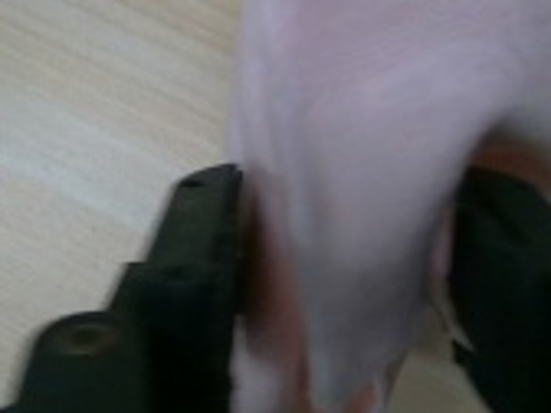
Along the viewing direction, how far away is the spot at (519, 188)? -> It's roughly 91 mm from the lens.
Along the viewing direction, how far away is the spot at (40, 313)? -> It's roughly 146 mm from the lens.
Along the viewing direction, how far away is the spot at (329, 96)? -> It's roughly 87 mm from the lens.
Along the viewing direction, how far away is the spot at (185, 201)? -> It's roughly 92 mm from the lens.
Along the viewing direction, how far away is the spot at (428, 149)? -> It's roughly 86 mm from the lens.
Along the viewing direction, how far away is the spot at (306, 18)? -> It's roughly 92 mm from the lens.
